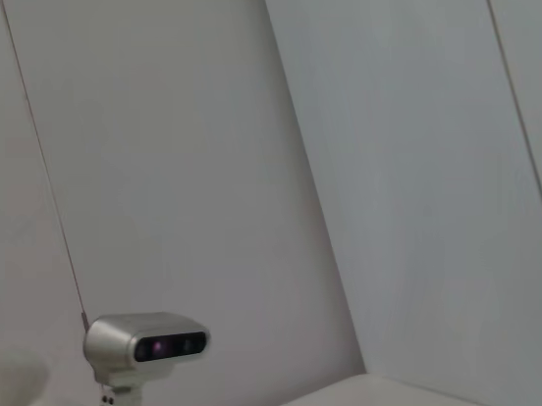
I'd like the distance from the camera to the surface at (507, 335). 0.595 metres
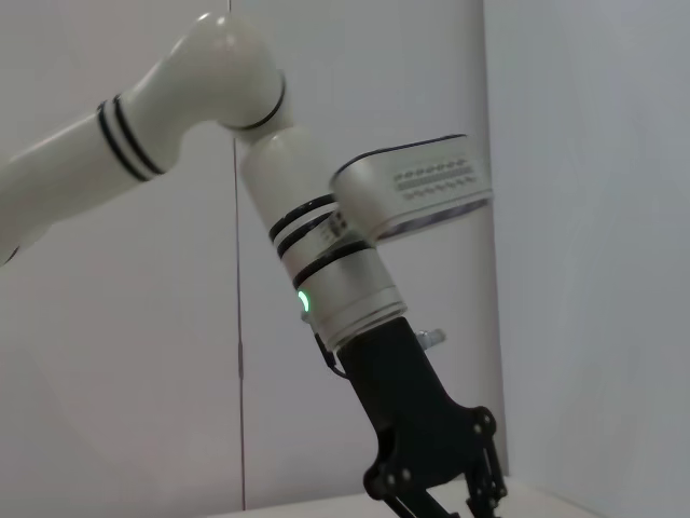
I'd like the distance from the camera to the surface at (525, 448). 0.858 metres
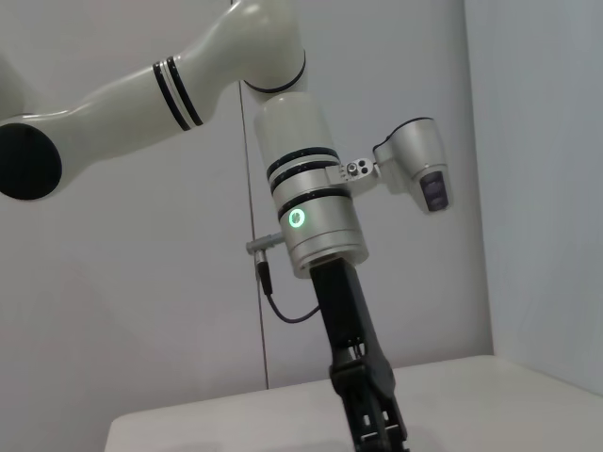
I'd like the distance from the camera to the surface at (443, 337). 0.905 metres
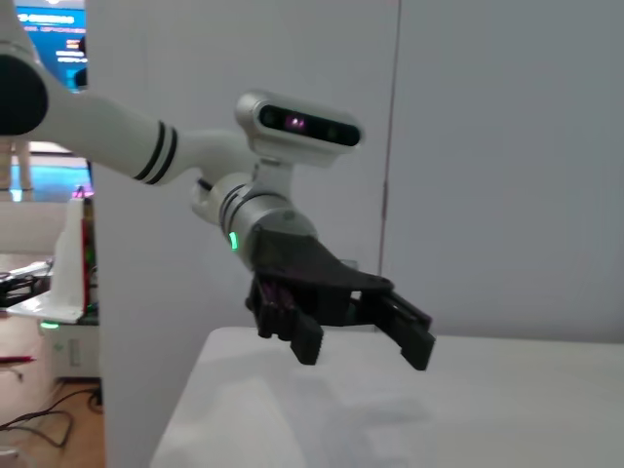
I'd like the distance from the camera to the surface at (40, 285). 3.320 metres
